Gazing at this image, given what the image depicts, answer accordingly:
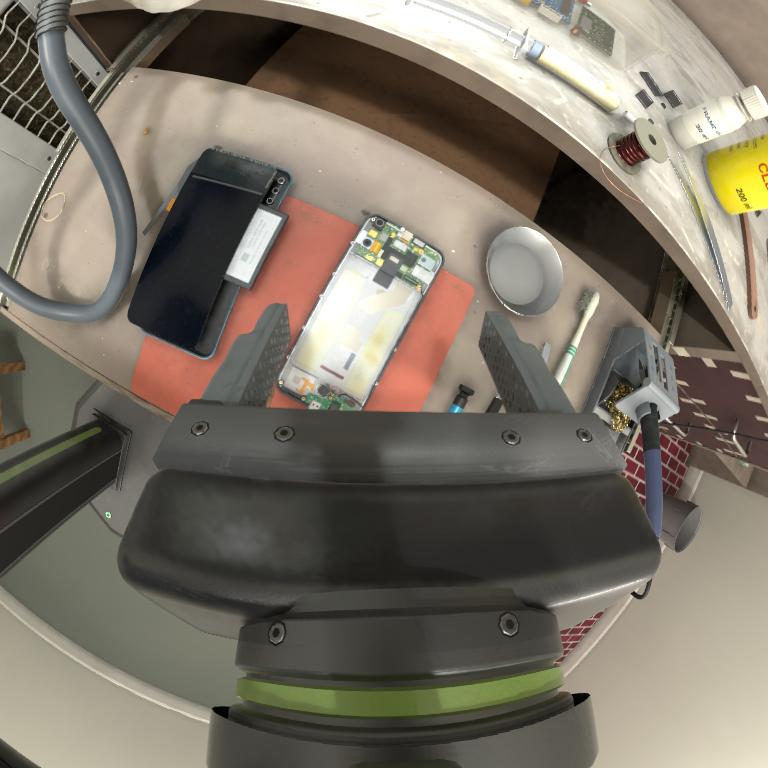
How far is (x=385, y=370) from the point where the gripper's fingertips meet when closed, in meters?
0.117

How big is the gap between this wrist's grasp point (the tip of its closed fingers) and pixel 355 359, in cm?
11.0

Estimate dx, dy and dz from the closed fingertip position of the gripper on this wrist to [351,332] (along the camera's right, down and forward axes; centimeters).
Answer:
(-2.7, -1.1, 10.3)

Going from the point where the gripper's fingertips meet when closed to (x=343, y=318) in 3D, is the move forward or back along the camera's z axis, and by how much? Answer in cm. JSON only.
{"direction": "forward", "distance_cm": 10.1}

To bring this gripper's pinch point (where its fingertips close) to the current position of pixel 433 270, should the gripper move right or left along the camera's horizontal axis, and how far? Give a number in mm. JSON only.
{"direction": "right", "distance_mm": 39}

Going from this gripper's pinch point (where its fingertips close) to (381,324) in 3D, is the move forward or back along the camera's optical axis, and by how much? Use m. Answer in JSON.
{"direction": "forward", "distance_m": 0.106}

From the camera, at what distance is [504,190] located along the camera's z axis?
1.381 ft

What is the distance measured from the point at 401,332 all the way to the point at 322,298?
0.067 meters

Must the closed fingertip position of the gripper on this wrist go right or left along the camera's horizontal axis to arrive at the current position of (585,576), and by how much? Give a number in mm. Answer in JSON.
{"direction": "right", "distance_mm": 34}

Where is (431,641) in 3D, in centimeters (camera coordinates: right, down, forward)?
(0.6, 3.1, 3.4)

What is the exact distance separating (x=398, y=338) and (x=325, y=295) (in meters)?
0.066

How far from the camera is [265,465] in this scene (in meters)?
0.065

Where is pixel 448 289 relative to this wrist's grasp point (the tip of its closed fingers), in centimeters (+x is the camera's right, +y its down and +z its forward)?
(5.2, -5.0, 11.4)

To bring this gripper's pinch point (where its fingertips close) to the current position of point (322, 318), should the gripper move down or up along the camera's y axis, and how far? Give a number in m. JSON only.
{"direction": "up", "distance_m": 0.022}

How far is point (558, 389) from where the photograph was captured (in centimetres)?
10.9

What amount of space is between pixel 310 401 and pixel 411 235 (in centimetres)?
15.5

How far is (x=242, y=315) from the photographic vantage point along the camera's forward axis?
0.828 ft

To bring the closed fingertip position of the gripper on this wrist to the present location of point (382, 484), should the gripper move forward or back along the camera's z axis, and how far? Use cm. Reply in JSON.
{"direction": "back", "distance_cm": 9.7}

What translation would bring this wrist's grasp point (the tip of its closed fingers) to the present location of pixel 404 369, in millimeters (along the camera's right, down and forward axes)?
(15, 17, 117)

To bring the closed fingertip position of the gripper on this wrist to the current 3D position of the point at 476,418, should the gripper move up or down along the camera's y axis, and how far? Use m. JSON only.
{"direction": "down", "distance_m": 0.037}
